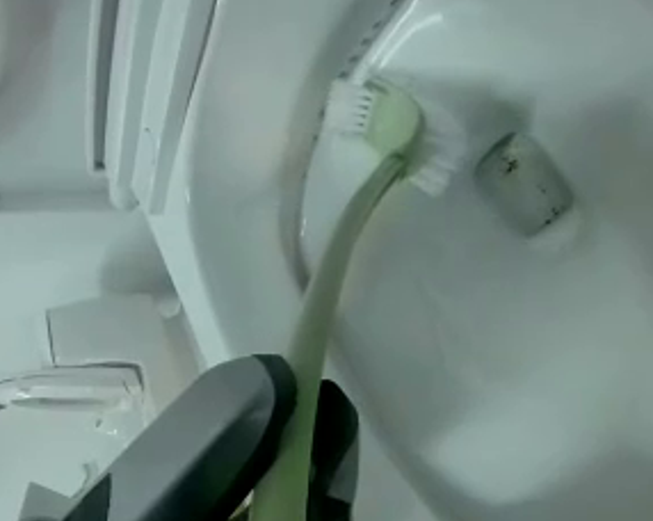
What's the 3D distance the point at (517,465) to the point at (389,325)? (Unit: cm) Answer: About 15.2 cm
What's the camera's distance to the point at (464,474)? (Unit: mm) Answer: About 221 mm
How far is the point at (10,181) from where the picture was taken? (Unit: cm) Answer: About 26.3 cm
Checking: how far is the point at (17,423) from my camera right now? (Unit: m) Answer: About 1.762 m
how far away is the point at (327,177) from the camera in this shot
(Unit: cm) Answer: About 33.0 cm
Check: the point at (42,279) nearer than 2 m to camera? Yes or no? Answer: Yes
